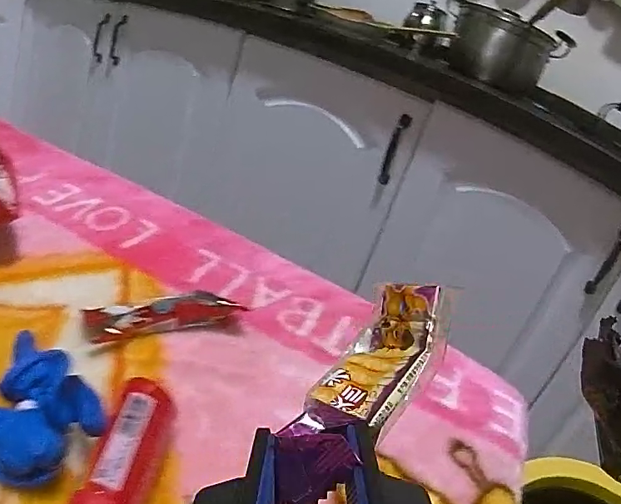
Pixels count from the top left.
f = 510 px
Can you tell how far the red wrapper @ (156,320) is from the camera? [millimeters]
About 314mm
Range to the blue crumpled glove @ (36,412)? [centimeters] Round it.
About 20cm
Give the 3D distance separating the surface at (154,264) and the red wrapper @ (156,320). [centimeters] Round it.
About 9cm
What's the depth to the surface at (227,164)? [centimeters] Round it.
About 103cm
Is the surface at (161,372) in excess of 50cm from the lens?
No
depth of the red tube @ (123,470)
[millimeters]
About 194mm
